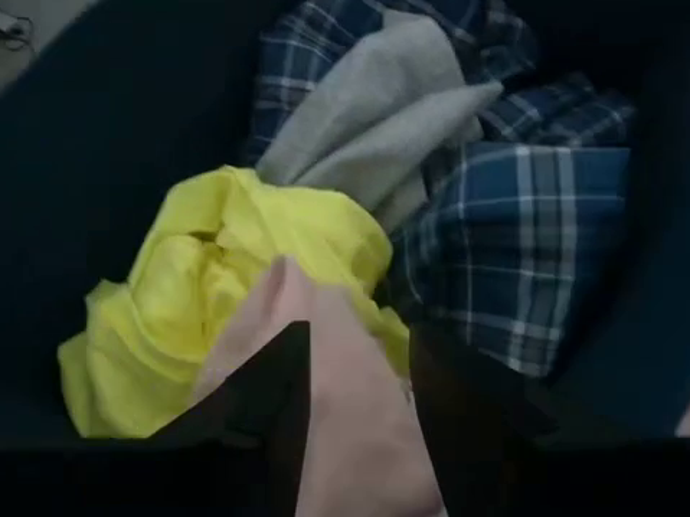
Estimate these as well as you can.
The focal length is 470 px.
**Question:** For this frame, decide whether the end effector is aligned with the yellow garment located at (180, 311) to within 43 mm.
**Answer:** No

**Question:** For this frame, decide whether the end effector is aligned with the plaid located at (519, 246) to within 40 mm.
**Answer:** No

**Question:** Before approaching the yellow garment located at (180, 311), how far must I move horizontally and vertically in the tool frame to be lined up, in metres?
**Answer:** left by 0.084; down by 0.052

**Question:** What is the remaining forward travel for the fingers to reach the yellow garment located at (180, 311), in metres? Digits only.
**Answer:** 0.125

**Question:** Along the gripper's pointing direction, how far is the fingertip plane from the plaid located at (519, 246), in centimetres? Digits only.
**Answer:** 11.5

